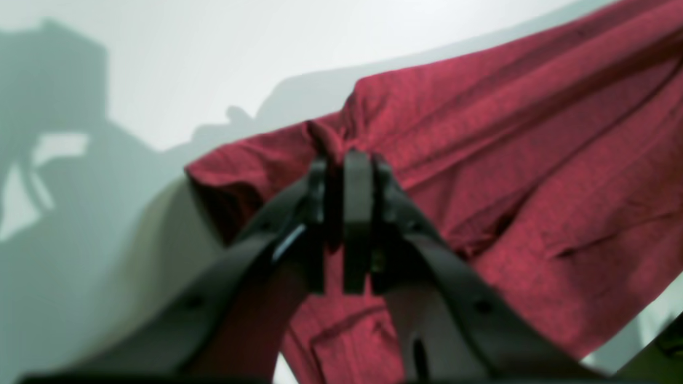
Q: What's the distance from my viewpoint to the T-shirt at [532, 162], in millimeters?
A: Approx. 219 millimeters
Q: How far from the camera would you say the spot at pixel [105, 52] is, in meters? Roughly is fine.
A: Approx. 0.15 meters
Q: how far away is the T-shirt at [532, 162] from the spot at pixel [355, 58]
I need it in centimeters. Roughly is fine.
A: Approx. 13 centimeters
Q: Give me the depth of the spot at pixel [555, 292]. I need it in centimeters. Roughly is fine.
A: Approx. 23 centimeters
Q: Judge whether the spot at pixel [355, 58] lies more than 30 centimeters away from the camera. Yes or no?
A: No
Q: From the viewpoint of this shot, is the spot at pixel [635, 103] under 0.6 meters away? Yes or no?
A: Yes
